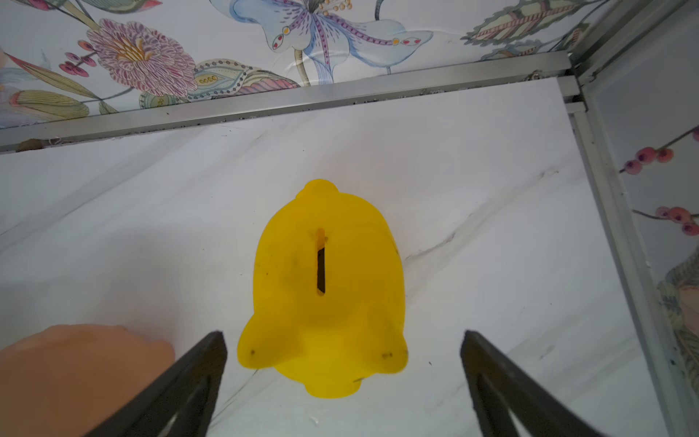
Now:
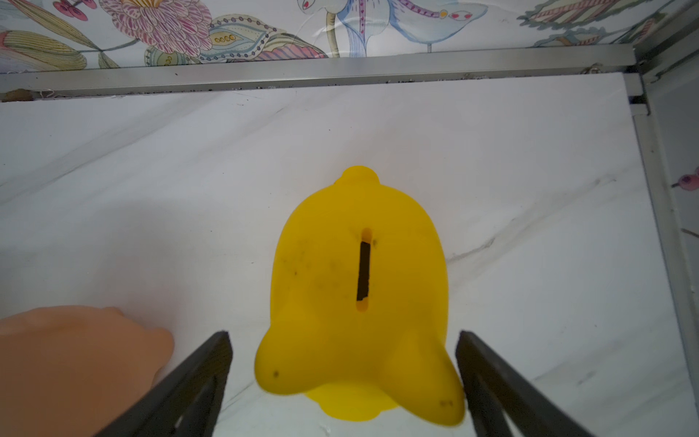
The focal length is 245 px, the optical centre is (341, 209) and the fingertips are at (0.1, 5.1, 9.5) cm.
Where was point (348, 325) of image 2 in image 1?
[310, 308]
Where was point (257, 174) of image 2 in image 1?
[242, 195]
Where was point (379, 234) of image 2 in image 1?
[331, 232]
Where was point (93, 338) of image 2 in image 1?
[104, 346]
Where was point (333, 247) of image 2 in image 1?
[294, 248]
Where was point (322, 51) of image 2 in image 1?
[295, 82]
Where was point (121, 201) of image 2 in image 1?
[123, 230]
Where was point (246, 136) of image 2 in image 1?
[231, 161]
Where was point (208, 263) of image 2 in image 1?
[201, 277]
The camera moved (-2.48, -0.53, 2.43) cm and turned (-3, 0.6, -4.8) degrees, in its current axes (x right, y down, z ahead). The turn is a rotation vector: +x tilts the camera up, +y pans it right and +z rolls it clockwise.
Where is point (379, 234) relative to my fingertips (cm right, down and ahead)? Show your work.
Same point in image 1: (331, 232)
Lens distortion: small
Corrected for the turn = (331, 232) rotated by (3, -0.6, 4.8) degrees = (327, 218)
Shift in x = 327 - 379 = -52 px
Pixels from centre = 327 - 341 = -14 px
Depth = (focal length * move right - pixels from centre * move ahead) / shift = (245 * (-2.48) - (-14) * 2.43) / (-52) = (-607.6 - (-34.02)) / (-52) = -573.58 / (-52) = 11.0 cm
Right of the camera = (x - centre x) * depth / focal length = (379 - 341) * 11.0 / 245 = 1.7 cm
Down from the camera = (y - centre y) * depth / focal length = (234 - 209) * 11.0 / 245 = 1.1 cm
From the fingertips = (right, down, depth) - fingertips = (1.7, 1.1, 11.0) - (0.1, 5.1, 9.5) = (1.6, -4.0, 1.5) cm
Is that point where the fingertips would close? no
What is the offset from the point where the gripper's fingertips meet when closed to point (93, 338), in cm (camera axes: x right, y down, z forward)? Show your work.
Same point in image 1: (104, 346)
Lens distortion: small
Corrected for the turn = (104, 346) rotated by (3, -0.6, 4.8) degrees = (95, 311)
Shift in y = 311 - 338 = -27 px
Pixels from centre = 311 - 209 = 102 px
Depth = (focal length * move down - pixels from centre * move ahead) / shift = (245 * (-0.53) - 102 * 2.43) / (-27) = (-129.85 - 247.86) / (-27) = -377.71 / (-27) = 14.0 cm
Right of the camera ~ -14.2 cm
Down from the camera ~ 6.9 cm
From the fingertips = (right, down, depth) - fingertips = (-14.2, 6.9, 14.0) - (0.1, 5.1, 9.5) = (-14.3, 1.8, 4.5) cm
Is that point where the fingertips would close? no
